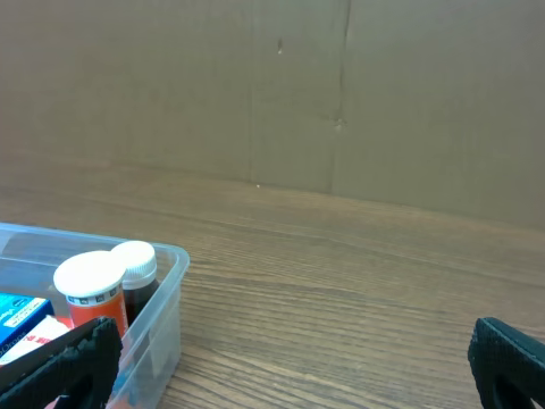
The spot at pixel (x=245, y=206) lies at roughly sixty centimetres from the camera.
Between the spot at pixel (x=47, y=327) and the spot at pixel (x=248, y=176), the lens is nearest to the spot at pixel (x=47, y=327).
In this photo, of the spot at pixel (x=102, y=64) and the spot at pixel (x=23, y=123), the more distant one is the spot at pixel (x=23, y=123).
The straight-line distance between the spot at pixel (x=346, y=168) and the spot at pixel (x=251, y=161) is seventeen centimetres.
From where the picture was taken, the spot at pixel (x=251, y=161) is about sixty-seven centimetres away.
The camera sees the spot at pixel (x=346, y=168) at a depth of sixty-two centimetres.
